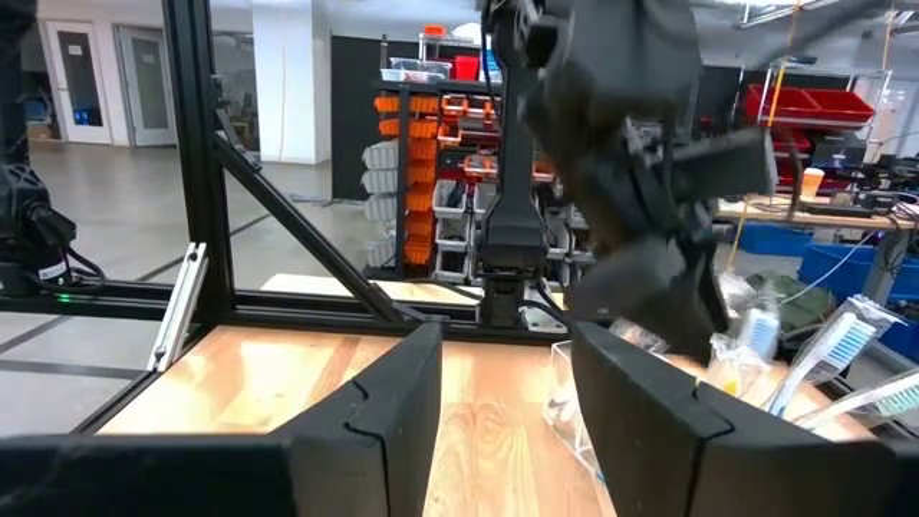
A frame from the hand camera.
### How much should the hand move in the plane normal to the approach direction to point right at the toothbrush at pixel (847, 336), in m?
0.206 m right / 0.075 m down

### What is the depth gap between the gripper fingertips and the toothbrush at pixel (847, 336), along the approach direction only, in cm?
13.1 cm

